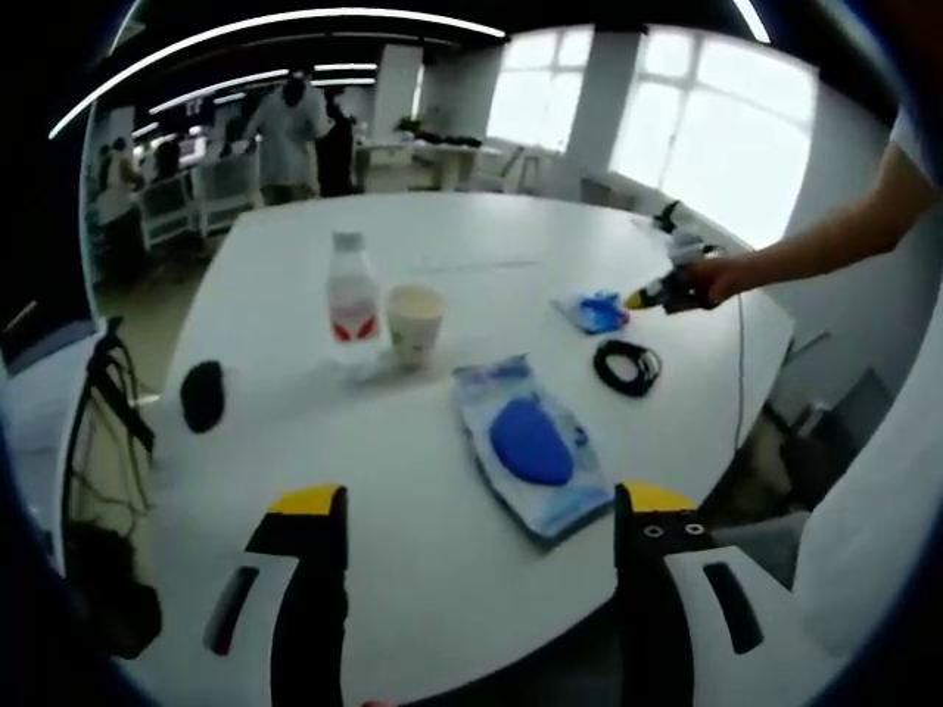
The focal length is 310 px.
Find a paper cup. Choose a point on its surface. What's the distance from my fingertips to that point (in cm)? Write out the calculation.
Where the fingertips would meet: pixel (476, 473), depth ~ 12.4 cm
Paper cup: pixel (414, 305), depth ~ 34.1 cm
Forward = object depth - fingertip depth = 34.1 - 12.4 = 21.7 cm
Right of the fingertips ~ -7.2 cm
Down from the fingertips ~ -10.3 cm
Distance = sqrt(forward**2 + right**2 + down**2) = sqrt(21.7**2 + (-7.2)**2 + (-10.3)**2) = 25.1 cm
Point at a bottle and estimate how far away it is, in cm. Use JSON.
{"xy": [351, 280], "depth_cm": 26.8}
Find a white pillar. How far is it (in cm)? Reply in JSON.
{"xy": [394, 99], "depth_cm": 396.8}
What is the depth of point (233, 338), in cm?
35.1
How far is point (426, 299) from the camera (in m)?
0.352
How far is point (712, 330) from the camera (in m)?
0.629
